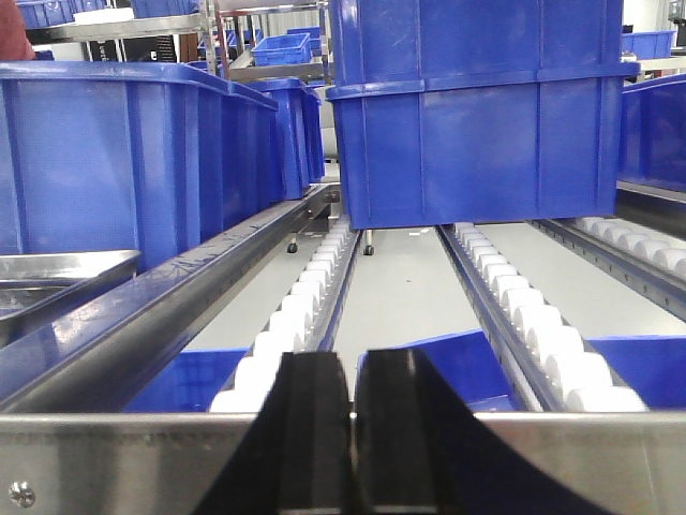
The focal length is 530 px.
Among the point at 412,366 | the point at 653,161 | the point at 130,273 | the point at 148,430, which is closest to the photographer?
the point at 412,366

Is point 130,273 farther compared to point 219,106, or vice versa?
point 219,106

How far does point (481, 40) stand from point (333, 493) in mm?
612

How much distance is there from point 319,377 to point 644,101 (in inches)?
35.93

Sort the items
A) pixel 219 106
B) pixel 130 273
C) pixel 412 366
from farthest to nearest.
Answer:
pixel 219 106 > pixel 130 273 > pixel 412 366

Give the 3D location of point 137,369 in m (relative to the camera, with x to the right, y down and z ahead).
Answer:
(-0.114, 0.072, 0.296)

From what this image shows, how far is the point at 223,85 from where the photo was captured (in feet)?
1.931

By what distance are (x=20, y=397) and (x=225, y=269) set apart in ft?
0.749

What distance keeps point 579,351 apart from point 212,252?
29.1 centimetres

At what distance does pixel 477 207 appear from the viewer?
2.146 ft

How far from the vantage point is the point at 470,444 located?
80mm

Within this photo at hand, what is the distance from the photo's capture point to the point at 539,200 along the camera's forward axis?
64.8 centimetres

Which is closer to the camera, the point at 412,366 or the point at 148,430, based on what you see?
the point at 412,366

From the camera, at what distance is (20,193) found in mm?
450

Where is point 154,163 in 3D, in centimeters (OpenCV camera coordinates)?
(-15.6, -6.4, 44.4)

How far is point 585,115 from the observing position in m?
0.613

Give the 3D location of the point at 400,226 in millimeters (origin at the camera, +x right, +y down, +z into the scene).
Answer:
(73, -17, 672)

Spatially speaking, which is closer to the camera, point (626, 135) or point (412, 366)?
point (412, 366)

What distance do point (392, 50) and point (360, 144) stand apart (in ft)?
0.371

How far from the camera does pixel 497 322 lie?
371 millimetres

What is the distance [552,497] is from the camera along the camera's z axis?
67 mm

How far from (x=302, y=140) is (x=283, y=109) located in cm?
10.3

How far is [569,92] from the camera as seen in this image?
0.606 metres
